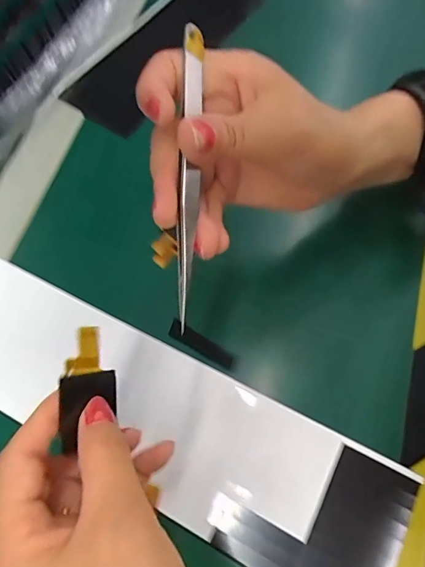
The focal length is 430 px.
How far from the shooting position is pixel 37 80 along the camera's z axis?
1.189 ft

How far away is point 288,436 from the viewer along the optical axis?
254mm

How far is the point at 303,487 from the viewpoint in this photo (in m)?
0.243

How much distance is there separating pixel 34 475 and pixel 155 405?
11.5 cm

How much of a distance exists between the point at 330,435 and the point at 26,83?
35.7cm

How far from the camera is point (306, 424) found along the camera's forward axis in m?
0.254

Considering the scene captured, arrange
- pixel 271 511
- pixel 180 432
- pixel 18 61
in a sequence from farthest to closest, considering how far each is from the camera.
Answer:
pixel 18 61 > pixel 180 432 > pixel 271 511

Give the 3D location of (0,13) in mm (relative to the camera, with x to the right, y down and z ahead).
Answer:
(-197, -251, 399)

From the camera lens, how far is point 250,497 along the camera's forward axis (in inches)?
9.53

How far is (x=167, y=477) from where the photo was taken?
0.250 metres

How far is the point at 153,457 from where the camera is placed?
190 mm

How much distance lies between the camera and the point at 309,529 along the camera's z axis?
0.764 feet

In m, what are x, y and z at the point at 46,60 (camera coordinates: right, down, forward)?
(-0.141, -0.188, 0.363)

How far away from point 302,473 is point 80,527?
143 mm

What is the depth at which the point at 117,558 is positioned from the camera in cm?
13.3

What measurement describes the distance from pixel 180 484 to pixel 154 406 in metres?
0.048

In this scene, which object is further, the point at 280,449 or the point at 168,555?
the point at 280,449

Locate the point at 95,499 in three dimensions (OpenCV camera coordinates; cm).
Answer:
(-4.1, 7.5, 14.9)

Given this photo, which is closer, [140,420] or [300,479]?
[300,479]

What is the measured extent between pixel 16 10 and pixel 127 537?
0.442m

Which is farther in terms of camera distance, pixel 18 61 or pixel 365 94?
pixel 365 94

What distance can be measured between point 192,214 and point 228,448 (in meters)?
0.149

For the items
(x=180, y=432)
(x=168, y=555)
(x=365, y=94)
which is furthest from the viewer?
(x=365, y=94)
